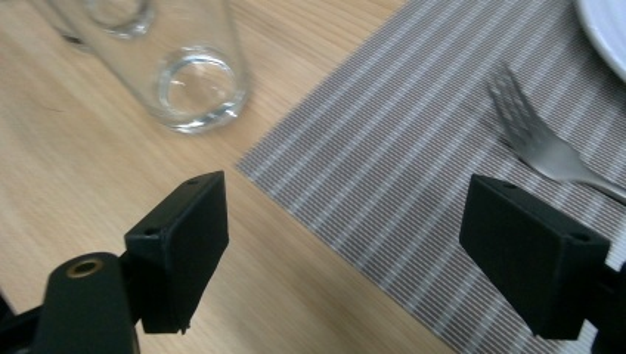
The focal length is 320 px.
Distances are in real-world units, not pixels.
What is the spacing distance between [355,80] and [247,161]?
75 millimetres

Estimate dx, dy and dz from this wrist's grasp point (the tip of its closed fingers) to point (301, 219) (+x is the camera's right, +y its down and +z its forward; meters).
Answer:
(-0.014, 0.013, 0.034)

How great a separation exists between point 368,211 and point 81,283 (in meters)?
0.11

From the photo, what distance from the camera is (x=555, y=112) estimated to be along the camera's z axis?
0.16 meters

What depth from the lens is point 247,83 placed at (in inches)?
6.91

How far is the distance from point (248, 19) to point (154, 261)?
18.1 cm

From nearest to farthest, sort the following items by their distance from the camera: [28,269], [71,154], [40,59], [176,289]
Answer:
[176,289] < [28,269] < [71,154] < [40,59]

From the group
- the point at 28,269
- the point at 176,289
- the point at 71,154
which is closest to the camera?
the point at 176,289

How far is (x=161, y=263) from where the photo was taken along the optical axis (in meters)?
0.06

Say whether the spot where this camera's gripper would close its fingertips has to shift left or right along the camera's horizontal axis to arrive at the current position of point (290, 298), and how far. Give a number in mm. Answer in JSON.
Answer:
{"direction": "left", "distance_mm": 18}

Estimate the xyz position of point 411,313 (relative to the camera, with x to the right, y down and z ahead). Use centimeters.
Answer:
(4.0, 5.5, 12.8)

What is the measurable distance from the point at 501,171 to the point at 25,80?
0.27 metres

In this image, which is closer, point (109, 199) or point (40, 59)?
point (109, 199)

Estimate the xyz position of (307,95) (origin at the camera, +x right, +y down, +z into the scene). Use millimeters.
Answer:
(-3, -45, 175)

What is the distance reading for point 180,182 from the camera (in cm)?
15.7

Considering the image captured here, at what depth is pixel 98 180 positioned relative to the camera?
0.522 ft

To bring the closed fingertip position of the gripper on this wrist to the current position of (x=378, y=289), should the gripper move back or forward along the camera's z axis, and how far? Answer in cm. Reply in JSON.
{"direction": "forward", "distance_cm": 2.0}

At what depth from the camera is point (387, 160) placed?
0.515 ft

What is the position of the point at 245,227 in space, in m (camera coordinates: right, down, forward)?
(-0.030, 0.023, 0.146)

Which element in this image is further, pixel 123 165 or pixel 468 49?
pixel 468 49

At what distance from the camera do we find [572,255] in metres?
0.06

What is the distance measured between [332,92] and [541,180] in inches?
4.35

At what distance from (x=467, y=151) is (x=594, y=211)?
0.06m

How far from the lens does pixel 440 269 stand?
0.14 meters

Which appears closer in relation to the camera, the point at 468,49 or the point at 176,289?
the point at 176,289

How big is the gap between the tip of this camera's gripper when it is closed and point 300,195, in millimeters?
42

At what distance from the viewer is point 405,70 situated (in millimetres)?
180
